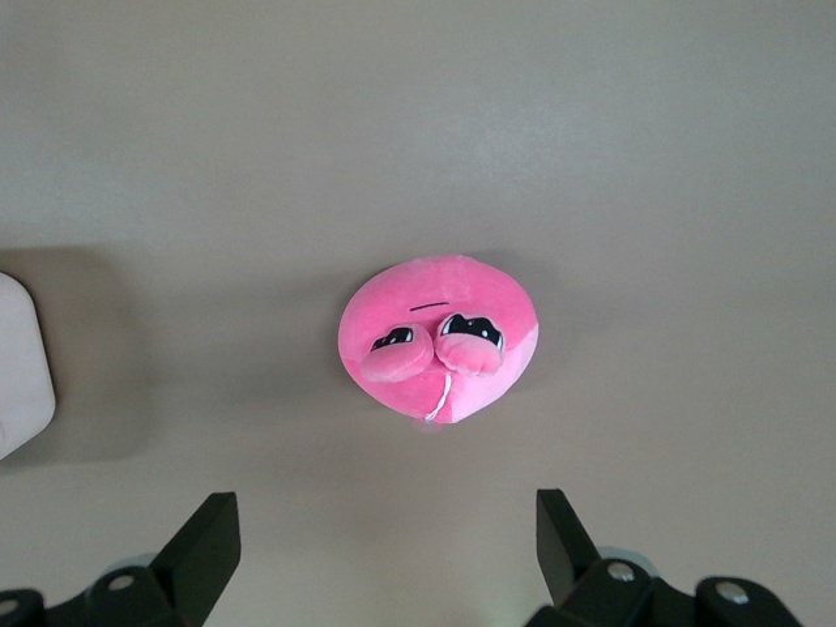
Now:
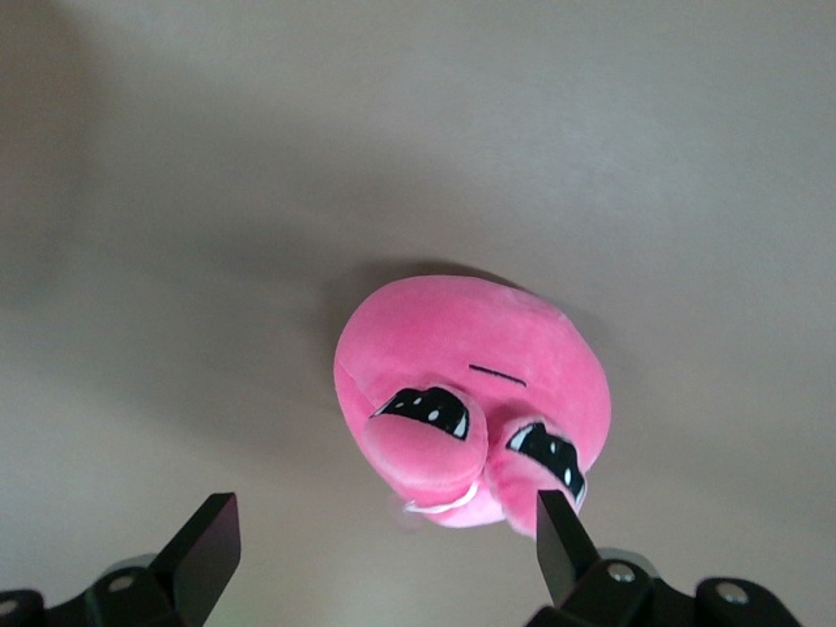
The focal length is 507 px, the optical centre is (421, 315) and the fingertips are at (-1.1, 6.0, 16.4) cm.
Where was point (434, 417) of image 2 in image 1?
[393, 341]
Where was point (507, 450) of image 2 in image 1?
[441, 336]
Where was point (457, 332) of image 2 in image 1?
[394, 296]
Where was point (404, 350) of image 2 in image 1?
[369, 323]
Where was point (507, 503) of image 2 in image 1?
[455, 363]
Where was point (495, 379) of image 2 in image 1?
[428, 309]
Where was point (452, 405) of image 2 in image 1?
[402, 331]
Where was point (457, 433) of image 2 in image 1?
[407, 339]
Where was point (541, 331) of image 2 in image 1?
[446, 270]
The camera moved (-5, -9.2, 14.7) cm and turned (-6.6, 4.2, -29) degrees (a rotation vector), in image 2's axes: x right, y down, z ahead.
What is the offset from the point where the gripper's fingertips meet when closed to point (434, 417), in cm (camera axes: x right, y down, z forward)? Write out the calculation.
Match in image 1: (393, 341)
Lens distortion: small
Corrected for the turn = (393, 341) rotated by (6.6, -4.2, 29) degrees = (362, 259)
Shift in y = 259 - 417 = -158 px
Pixels from centre = 259 - 315 = -56 px
Depth = (focal length * move down - pixels from centre * move ahead) / shift = (507 * (-9.2) - (-56) * 14.7) / (-158) = (-4664.4 - (-823.2)) / (-158) = -3841.2 / (-158) = 24.3 cm
Right of the camera = (x - centre x) * depth / focal length = (434 - 421) * 24.3 / 507 = 0.6 cm
Down from the camera = (y - centre y) * depth / focal length = (417 - 315) * 24.3 / 507 = 4.9 cm
From the fingertips = (right, down, depth) - fingertips = (0.6, 4.9, 24.3) - (-1.1, 6.0, 16.4) = (1.7, -1.1, 7.9) cm
Would closing now pinch that exact spot? no
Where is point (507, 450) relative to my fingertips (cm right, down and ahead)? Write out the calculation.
Match in image 1: (441, 336)
Lens distortion: small
Corrected for the turn = (441, 336) rotated by (6.6, -4.2, 29) degrees = (407, 278)
Shift in y = 278 - 450 = -172 px
Pixels from centre = 278 - 315 = -37 px
Depth = (focal length * move down - pixels from centre * move ahead) / shift = (507 * (-9.2) - (-37) * 14.7) / (-172) = (-4664.4 - (-543.9)) / (-172) = -4120.5 / (-172) = 24.0 cm
Right of the camera = (x - centre x) * depth / focal length = (507 - 421) * 24.0 / 507 = 4.1 cm
Down from the camera = (y - centre y) * depth / focal length = (450 - 315) * 24.0 / 507 = 6.4 cm
From the fingertips = (right, down, depth) - fingertips = (4.1, 6.4, 24.0) - (-1.1, 6.0, 16.4) = (5.2, 0.4, 7.6) cm
Would closing now pinch that exact spot? no
